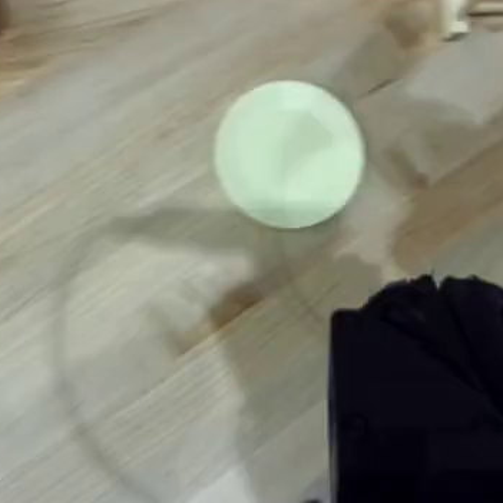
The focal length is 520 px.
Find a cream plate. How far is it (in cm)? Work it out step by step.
Position in the image: (290, 154)
Edge pixels: (212, 154), (366, 154)
Apparent size = 366 - 212 = 154 px
Physical size ~ 11.9 cm
Depth = focal length * physical size / apparent size = 520 * 11.9 / 154 = 40.2 cm
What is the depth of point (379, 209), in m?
0.42
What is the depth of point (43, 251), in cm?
37.7
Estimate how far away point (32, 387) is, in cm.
37.0
